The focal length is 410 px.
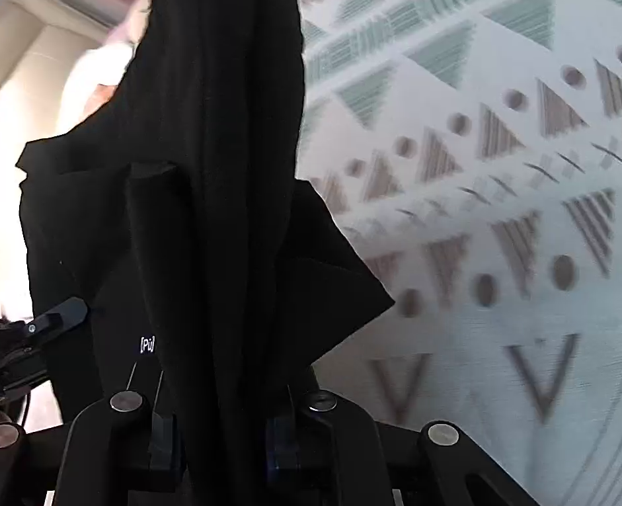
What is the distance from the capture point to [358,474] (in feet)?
0.212

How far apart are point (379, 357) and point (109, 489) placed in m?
0.146

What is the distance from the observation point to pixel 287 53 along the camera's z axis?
0.084 m

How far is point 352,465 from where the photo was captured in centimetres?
6.7

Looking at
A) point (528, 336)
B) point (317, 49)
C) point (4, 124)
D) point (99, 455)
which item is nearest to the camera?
point (99, 455)

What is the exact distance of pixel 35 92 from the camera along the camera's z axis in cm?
118.0

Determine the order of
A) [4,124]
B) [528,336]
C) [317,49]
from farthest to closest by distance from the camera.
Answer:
1. [4,124]
2. [317,49]
3. [528,336]

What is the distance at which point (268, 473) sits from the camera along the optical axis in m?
0.073

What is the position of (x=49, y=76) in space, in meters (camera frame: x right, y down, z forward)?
(-0.965, -0.678, 1.238)

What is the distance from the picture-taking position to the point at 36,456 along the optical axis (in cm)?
6.0

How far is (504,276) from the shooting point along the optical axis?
0.548ft

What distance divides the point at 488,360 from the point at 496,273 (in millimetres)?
38

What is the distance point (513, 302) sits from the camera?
159mm

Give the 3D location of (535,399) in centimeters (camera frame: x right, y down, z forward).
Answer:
(8.9, 5.5, 13.5)

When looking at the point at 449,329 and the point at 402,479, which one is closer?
the point at 402,479

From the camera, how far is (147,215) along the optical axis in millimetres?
79

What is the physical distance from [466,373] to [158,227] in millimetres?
136

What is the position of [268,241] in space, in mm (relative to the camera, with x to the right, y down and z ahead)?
(-9, -2, 90)

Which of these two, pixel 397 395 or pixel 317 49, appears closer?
pixel 397 395

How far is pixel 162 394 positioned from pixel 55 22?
1852mm

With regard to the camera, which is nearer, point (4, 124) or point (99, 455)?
point (99, 455)

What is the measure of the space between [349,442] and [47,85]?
164.7 centimetres

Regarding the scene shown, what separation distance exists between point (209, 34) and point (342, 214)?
6.84 inches
